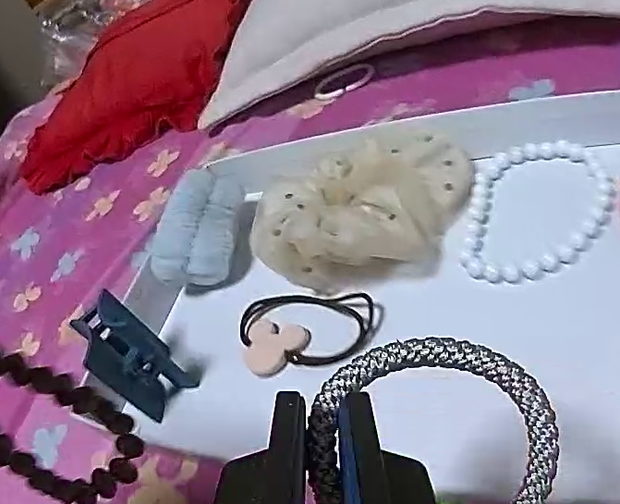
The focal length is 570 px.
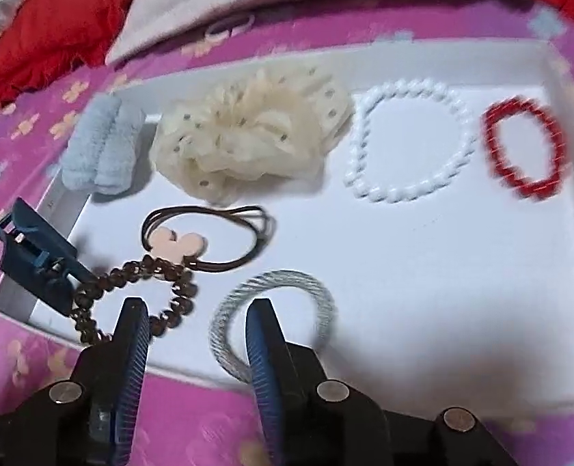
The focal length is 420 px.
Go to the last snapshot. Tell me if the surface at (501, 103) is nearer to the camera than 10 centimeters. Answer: no
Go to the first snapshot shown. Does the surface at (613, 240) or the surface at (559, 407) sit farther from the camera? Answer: the surface at (613, 240)
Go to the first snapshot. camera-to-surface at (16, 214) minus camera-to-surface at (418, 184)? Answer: approx. 34.4 centimeters
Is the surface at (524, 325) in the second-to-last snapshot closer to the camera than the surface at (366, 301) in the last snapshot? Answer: no
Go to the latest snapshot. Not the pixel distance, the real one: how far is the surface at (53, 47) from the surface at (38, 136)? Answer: approx. 14.9 centimeters
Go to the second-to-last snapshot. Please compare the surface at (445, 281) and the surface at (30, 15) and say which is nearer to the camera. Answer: the surface at (445, 281)
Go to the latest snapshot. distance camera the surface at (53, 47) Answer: approx. 43.3 centimeters
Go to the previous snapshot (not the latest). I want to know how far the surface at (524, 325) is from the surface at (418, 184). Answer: approx. 9.1 centimeters
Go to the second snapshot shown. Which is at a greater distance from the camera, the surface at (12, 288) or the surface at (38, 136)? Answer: the surface at (38, 136)
